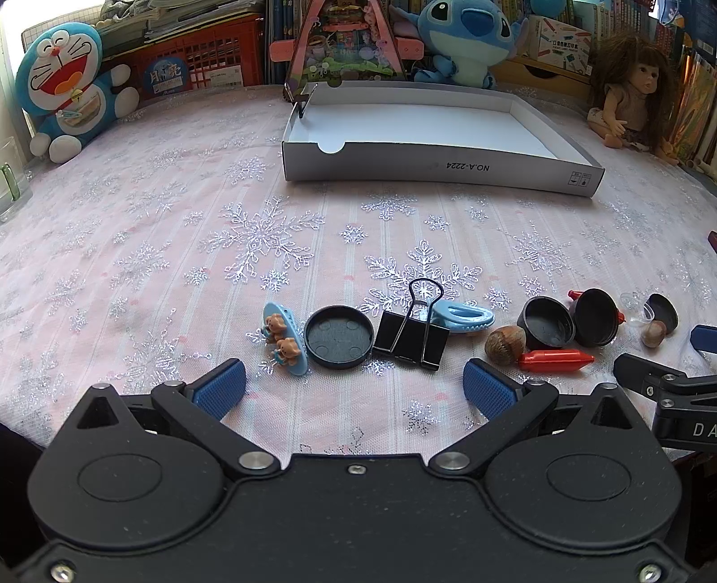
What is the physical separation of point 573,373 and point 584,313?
37 millimetres

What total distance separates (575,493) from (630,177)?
1.527 ft

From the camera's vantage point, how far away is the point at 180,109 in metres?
0.435

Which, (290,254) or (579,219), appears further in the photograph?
(579,219)

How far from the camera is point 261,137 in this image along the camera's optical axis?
0.324 metres

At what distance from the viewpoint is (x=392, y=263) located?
0.659ft

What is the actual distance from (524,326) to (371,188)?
0.157 m

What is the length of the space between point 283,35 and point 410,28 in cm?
21.0

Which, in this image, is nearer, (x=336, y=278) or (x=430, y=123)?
(x=336, y=278)

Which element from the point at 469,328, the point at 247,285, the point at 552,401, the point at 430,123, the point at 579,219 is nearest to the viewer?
the point at 552,401

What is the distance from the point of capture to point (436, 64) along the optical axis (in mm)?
406

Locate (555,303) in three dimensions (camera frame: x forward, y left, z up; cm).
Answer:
(16.8, -11.4, -1.2)

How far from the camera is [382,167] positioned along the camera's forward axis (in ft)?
0.828

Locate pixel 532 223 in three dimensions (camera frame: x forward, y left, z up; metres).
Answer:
(0.233, -0.137, 0.046)

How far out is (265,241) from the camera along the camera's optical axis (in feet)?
0.698

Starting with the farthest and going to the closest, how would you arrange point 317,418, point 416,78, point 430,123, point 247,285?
1. point 416,78
2. point 430,123
3. point 247,285
4. point 317,418

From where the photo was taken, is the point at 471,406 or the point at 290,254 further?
the point at 290,254

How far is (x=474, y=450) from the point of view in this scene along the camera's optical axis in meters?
0.062

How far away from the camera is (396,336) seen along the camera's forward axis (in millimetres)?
155

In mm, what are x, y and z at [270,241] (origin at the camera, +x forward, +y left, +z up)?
(213, 56, 27)

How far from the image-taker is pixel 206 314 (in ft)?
0.565

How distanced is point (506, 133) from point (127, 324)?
1.406 ft

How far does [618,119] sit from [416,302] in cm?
56.9
